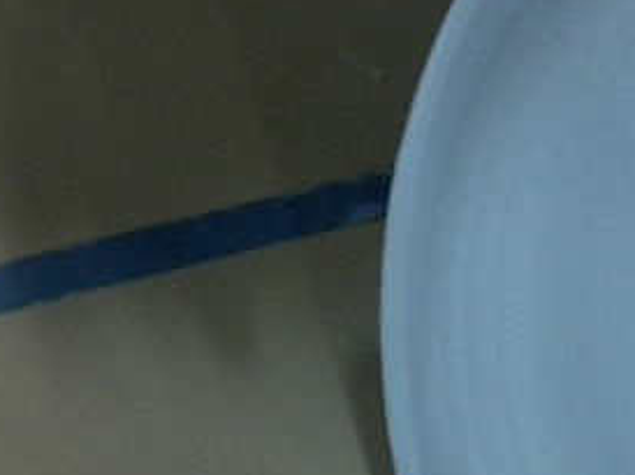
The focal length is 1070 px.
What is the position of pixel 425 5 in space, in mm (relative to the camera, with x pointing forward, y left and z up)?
(204, -20, 44)

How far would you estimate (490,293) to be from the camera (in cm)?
19.8

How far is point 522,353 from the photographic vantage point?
0.200m

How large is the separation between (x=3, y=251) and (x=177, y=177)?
34 mm

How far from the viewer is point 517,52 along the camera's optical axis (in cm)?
19.3

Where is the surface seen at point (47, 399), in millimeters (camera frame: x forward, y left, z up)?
(216, 51, -31)

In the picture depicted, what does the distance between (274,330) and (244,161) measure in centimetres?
3.3

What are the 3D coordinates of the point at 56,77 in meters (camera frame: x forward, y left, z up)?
(0.208, 0.047, 0.029)

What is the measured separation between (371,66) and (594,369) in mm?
73

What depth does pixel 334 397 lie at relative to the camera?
0.215 m

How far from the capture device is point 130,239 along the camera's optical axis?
0.696ft

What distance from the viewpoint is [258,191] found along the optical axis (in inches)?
8.28

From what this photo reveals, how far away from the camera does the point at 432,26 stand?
20.4 cm

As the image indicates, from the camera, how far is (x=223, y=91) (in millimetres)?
208

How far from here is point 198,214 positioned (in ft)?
0.694

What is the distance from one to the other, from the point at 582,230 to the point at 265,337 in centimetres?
6.5

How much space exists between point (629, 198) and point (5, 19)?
4.71 inches

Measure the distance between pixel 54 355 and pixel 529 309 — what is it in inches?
3.56
